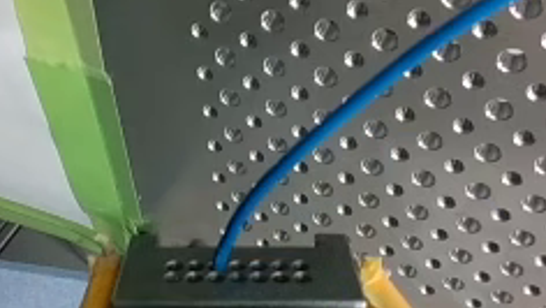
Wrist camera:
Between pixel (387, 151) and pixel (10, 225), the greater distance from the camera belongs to pixel (10, 225).
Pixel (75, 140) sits 34.7 centimetres from the camera.
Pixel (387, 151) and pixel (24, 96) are 18.2 centimetres apart.
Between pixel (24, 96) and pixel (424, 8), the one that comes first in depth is pixel (424, 8).
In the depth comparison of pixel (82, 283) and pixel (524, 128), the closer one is pixel (524, 128).
